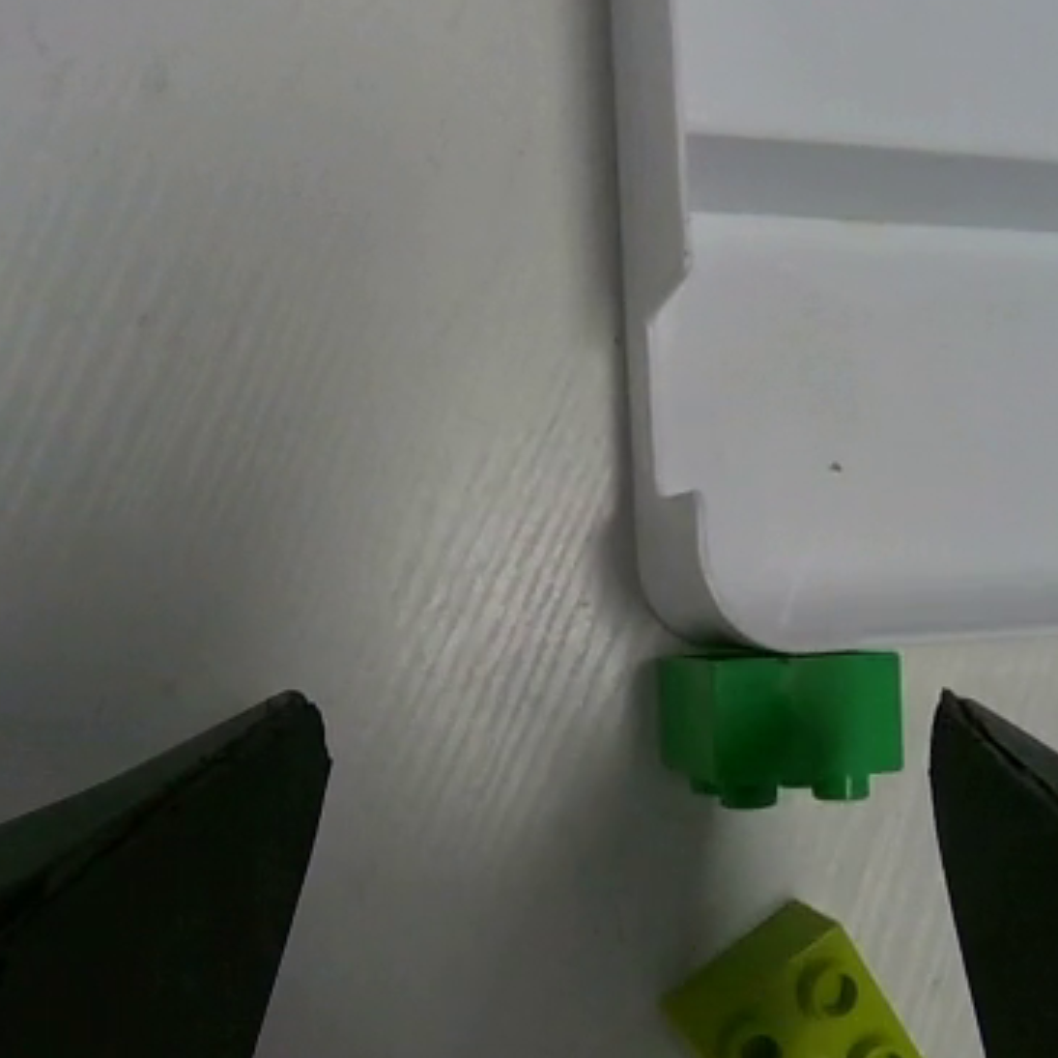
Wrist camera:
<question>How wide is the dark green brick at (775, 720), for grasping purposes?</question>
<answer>2.2 centimeters</answer>
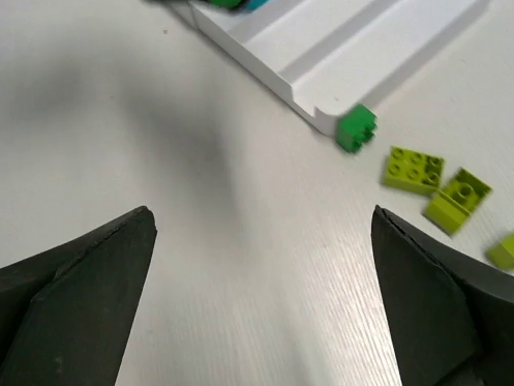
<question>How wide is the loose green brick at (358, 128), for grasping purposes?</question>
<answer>4.3 centimeters</answer>
